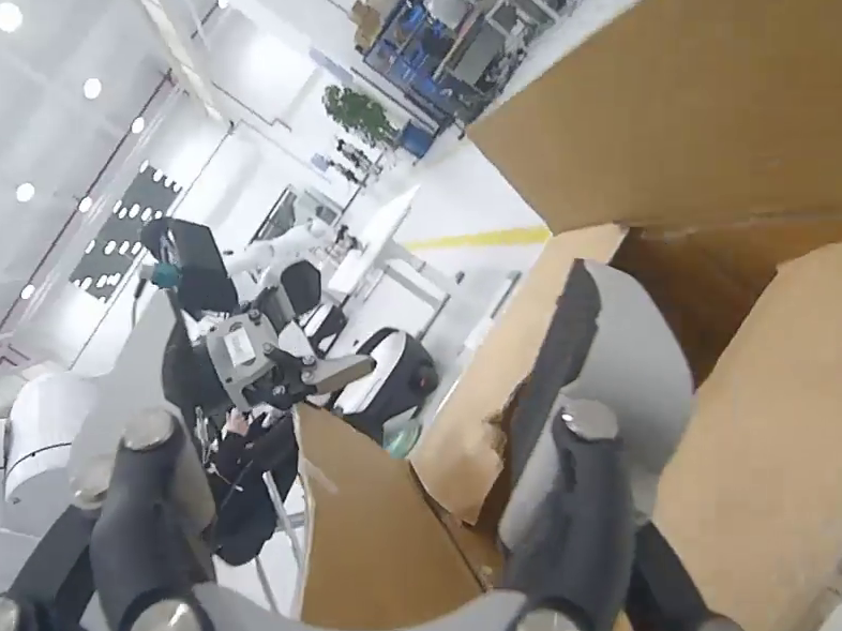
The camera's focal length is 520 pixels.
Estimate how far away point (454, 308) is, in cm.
289.5
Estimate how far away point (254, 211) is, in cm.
818.8
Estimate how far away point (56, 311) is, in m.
8.09
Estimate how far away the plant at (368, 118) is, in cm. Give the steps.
Real span ≈ 114.8 cm
Edge pixels: (323, 91), (396, 136)
Span in the image = sqrt((396 - 323)^2 + (136 - 91)^2) = 86 px
Distance from the camera = focal length * real span / span in the image = 520 * 114.8 / 86 = 694.1 cm
